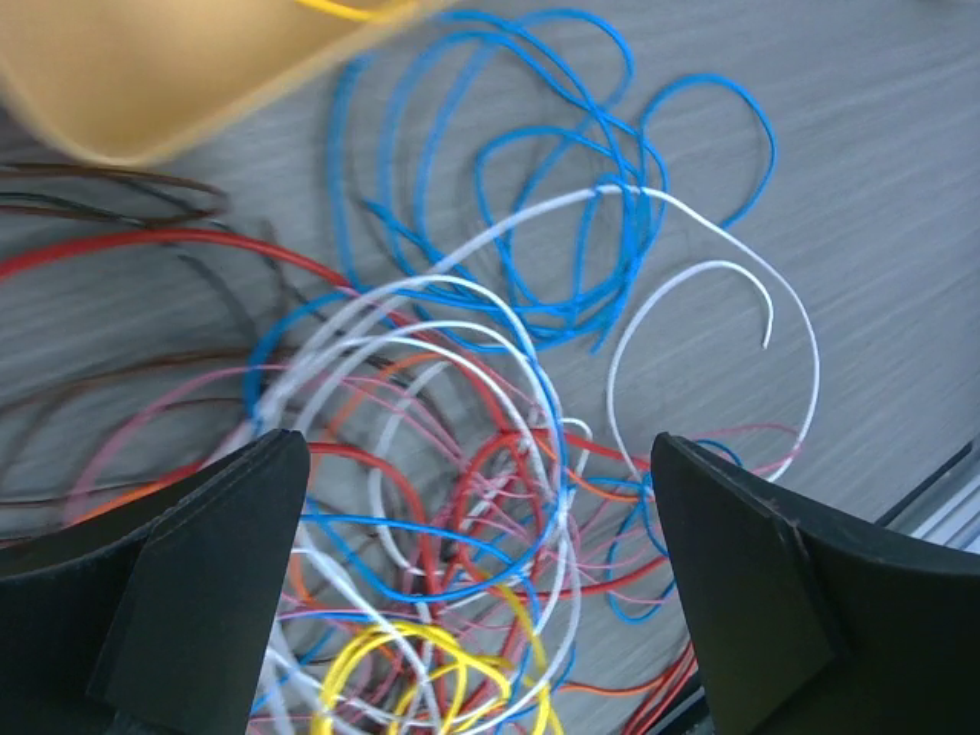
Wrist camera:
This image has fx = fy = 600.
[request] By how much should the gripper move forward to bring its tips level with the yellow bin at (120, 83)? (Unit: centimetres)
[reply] It's 7.2 cm.
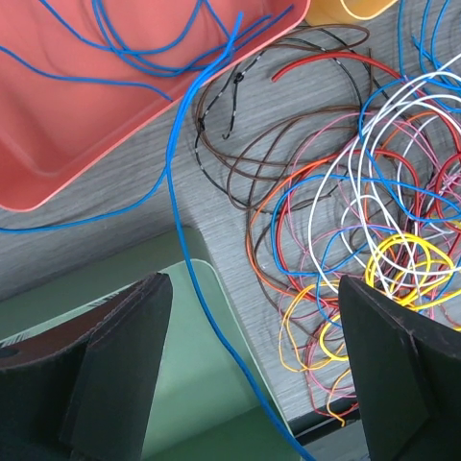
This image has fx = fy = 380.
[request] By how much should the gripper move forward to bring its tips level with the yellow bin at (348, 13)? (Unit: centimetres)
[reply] It's 12.1 cm.
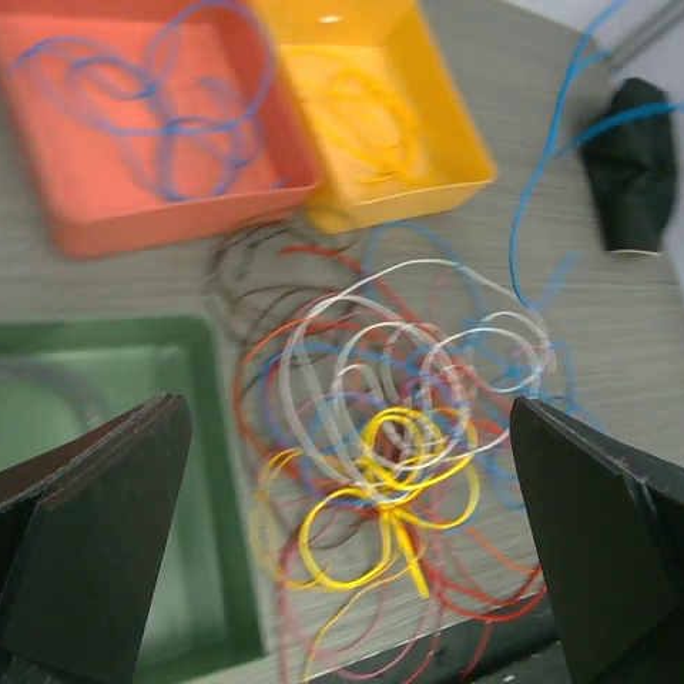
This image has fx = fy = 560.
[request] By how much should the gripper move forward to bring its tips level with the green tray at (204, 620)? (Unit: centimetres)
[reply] It's 0.6 cm.
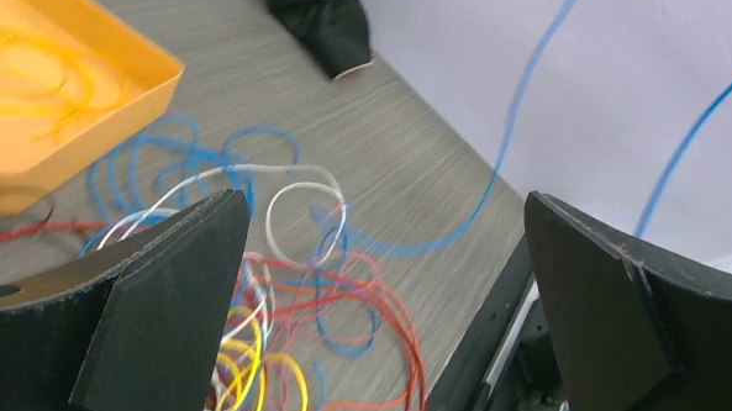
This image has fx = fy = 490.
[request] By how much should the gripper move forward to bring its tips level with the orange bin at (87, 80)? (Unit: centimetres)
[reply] It's 25.2 cm.
